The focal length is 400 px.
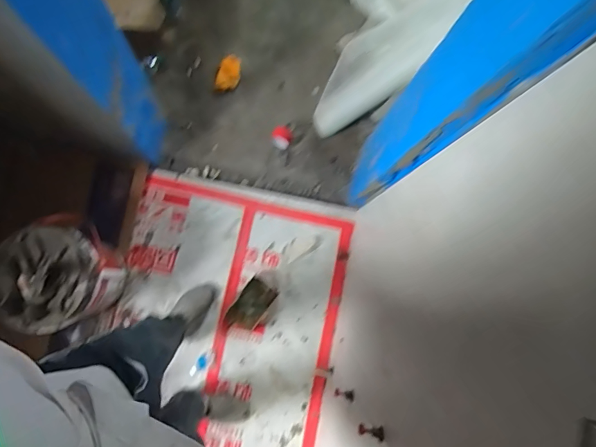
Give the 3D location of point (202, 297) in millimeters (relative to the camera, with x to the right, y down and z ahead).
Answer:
(-373, 289, 1542)

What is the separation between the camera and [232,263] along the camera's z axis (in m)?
1.57

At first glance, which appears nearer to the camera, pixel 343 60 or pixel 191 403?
pixel 191 403

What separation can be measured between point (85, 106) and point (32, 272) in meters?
0.54

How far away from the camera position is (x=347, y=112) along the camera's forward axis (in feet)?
5.18

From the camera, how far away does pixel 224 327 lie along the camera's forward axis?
60.46 inches

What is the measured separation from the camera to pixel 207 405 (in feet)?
4.81

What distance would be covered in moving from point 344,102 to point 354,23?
437mm

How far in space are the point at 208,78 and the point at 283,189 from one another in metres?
0.58

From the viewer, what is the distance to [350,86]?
156.4 centimetres

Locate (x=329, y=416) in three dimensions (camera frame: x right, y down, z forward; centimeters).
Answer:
(10.5, 67.2, 142.2)

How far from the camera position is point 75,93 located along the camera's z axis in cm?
107.0

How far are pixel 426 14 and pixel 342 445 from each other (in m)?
1.43

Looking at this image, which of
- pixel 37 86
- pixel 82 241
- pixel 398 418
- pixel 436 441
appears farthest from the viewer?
pixel 82 241

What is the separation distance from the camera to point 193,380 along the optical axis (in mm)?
1489

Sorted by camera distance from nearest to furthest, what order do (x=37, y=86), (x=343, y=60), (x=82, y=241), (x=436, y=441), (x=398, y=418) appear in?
(x=436, y=441) < (x=398, y=418) < (x=37, y=86) < (x=82, y=241) < (x=343, y=60)

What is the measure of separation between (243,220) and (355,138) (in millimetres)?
618

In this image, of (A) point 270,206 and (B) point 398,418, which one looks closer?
(B) point 398,418

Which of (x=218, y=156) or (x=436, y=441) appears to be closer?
(x=436, y=441)

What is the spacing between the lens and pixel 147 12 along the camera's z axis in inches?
67.90

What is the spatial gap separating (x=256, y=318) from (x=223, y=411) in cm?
35.4

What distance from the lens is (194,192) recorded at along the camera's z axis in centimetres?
162.4

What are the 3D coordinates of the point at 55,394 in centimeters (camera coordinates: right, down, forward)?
(-17.9, 12.6, 28.2)
